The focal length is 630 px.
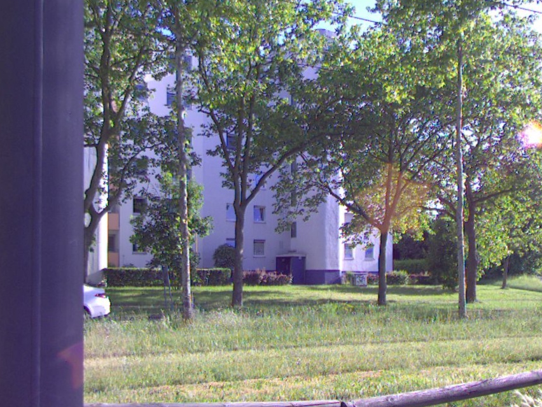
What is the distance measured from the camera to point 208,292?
3301cm

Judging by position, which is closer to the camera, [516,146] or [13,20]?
[13,20]

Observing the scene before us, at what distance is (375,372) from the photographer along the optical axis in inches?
319

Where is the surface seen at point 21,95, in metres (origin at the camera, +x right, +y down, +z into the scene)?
(-0.72, -0.30, 1.86)

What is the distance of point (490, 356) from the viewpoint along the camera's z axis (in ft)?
32.6

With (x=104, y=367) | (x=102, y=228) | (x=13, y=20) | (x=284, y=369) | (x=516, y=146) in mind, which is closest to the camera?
(x=13, y=20)

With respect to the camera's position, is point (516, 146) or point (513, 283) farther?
point (513, 283)

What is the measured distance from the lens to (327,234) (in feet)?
171

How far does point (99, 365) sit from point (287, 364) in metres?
2.62

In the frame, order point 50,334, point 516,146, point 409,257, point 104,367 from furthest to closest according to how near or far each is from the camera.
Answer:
point 409,257 > point 516,146 > point 50,334 > point 104,367

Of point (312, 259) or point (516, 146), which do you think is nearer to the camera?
point (516, 146)

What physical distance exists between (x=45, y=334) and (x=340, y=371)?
5.68m

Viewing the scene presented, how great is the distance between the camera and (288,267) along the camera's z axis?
170 feet

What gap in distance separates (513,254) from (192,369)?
63408mm

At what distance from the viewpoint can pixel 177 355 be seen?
948 cm

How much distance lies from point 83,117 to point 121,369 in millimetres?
16590

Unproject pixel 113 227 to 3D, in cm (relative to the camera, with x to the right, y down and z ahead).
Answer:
(-1167, 177, 4661)

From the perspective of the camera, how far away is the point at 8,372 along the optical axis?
7.38m

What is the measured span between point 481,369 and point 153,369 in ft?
14.6

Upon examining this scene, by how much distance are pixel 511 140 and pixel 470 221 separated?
5991 millimetres

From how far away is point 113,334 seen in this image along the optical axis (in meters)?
11.4

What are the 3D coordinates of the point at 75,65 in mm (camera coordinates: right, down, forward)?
(-598, -400, 1968)

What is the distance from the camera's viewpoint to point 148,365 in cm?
825
